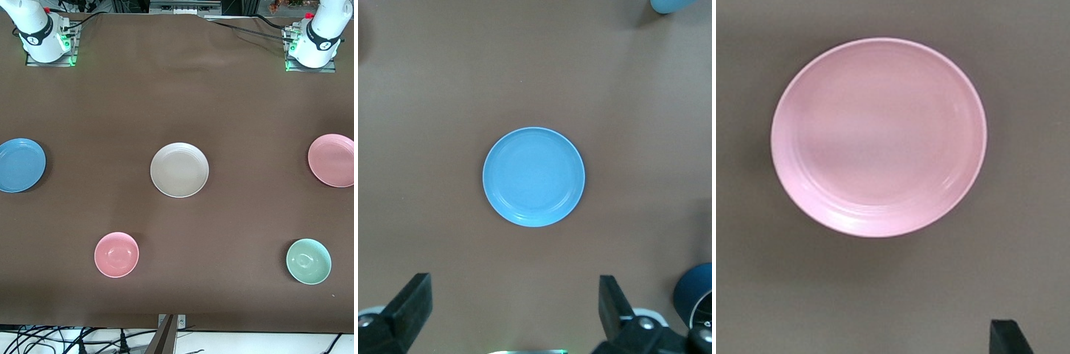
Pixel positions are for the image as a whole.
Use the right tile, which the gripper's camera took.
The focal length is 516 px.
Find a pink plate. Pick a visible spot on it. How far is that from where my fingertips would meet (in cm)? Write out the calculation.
Where the fingertips would meet: at (840, 331), depth ≈ 16.4 cm
Pink plate: at (878, 137), depth ≈ 49.6 cm
Forward = object depth - fingertip depth = 49.6 - 16.4 = 33.2 cm
Right of the fingertips ≈ 1.6 cm
Down from the fingertips ≈ -6.2 cm
Straight-line distance = √(forward² + right² + down²) = √(33.2² + 1.6² + (-6.2)²) = 33.8 cm
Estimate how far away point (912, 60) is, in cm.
46.5
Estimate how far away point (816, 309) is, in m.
0.568
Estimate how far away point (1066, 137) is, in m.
0.510
